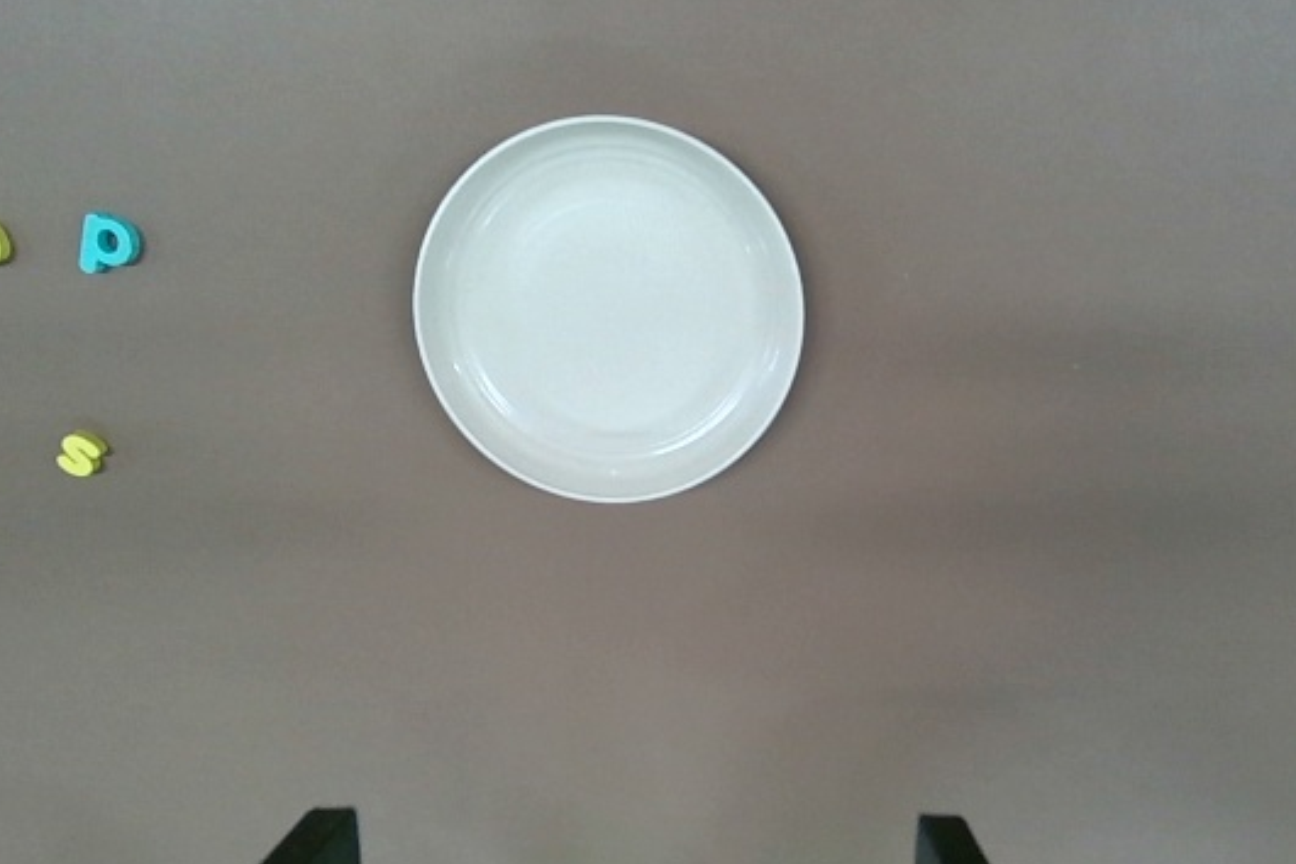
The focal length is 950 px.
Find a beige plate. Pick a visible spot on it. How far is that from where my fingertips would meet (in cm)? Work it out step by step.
Where the fingertips would meet: at (647, 835), depth ≈ 16.4 cm
Beige plate: at (608, 306), depth ≈ 49.9 cm
Ahead = object depth - fingertip depth = 49.9 - 16.4 = 33.5 cm
Right of the fingertips ≈ -4.2 cm
Down from the fingertips ≈ -15.8 cm
Distance = √(ahead² + right² + down²) = √(33.5² + (-4.2)² + (-15.8)²) = 37.3 cm
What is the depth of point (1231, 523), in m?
0.550
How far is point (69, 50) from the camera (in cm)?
45.5
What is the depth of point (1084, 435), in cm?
53.0
